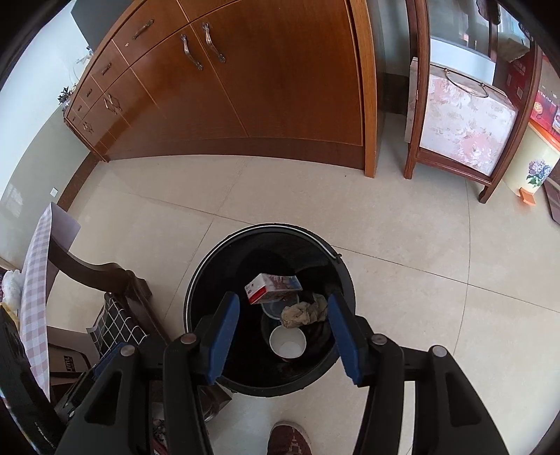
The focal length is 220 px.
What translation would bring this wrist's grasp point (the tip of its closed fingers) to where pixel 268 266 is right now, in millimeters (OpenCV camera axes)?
(-27, 12, 283)

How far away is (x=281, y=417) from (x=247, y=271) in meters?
0.362

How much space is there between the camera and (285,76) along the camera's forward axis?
0.405 metres

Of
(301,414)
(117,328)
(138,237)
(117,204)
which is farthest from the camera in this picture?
(117,204)

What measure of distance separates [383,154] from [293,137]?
0.306m

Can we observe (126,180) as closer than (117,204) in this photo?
No

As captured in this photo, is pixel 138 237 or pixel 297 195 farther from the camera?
pixel 138 237

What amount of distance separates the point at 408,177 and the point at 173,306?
81.7 centimetres

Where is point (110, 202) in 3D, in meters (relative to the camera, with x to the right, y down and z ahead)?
(-1.124, -0.250, 1.058)

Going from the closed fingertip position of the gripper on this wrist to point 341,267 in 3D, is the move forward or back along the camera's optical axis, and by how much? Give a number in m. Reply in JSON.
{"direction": "forward", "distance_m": 0.133}

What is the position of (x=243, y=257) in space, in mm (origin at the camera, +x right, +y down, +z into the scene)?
(-67, 29, 363)

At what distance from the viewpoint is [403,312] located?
41.6cm

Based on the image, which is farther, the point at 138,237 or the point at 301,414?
the point at 138,237

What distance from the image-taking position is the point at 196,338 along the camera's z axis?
0.239 ft

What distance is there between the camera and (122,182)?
1.117m

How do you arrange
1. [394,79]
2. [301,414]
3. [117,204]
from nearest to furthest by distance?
[301,414] < [394,79] < [117,204]

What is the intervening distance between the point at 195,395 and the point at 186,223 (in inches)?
29.52

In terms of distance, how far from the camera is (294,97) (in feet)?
1.501

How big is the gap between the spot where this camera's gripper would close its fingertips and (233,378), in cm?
19.6

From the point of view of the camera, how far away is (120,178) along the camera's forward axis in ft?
3.795

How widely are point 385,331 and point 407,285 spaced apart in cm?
12.0

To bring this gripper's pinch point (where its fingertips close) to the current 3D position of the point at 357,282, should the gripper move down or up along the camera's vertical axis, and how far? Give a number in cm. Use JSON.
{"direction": "down", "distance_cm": 6.2}

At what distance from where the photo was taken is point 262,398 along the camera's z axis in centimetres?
41.0

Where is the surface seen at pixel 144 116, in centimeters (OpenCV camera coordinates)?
(-63.7, -57.6, 72.0)

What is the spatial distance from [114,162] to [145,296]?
1605mm

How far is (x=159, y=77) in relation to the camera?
1.584ft

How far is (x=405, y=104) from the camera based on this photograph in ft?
2.111
